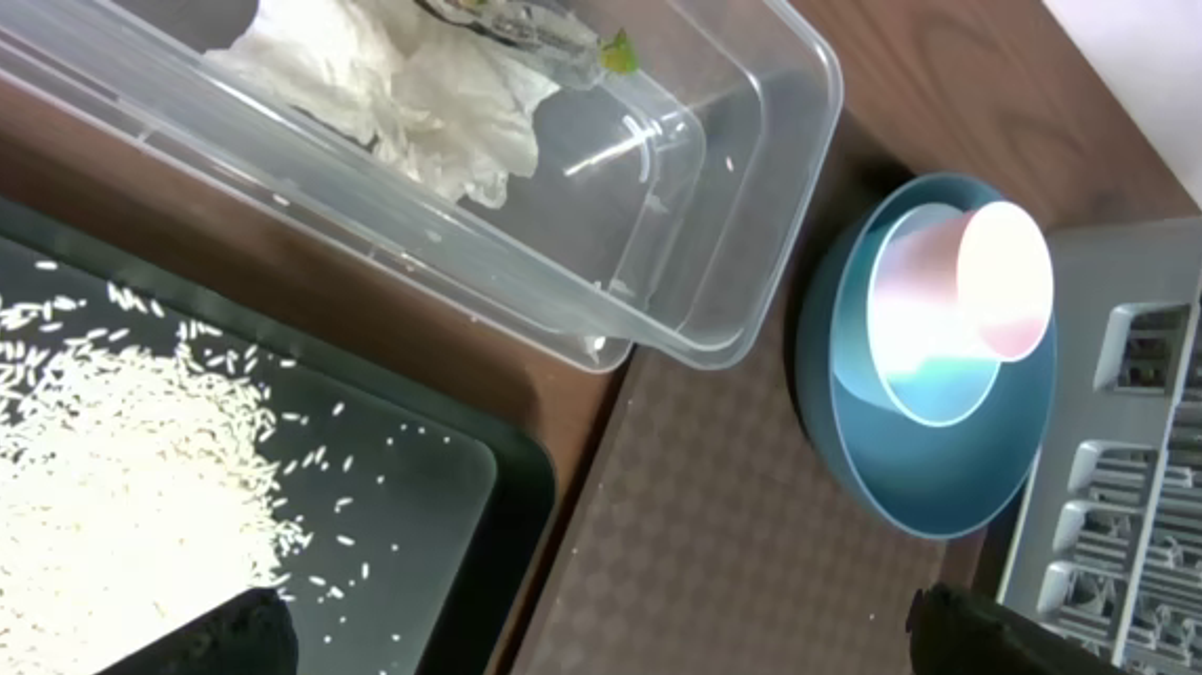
### If the arm on the image's left takes whichever of the two is further left, which does it take, the pink cup or the white tissue?
the white tissue

### Which of the pink cup or the white tissue leaves more empty space between itself and the bottom of the image?
the white tissue

### If the image is given a quarter turn counterclockwise, would the pink cup end up above or below the white tissue?
above

### To keep the part of the small pale-blue bowl seen at (936, 476) in the shot while discarding one half, right or left, which half goes?
left

### A graduated filter darkens the photo progressively toward its top edge. Which of the white tissue or the pink cup gets darkened more?
the white tissue

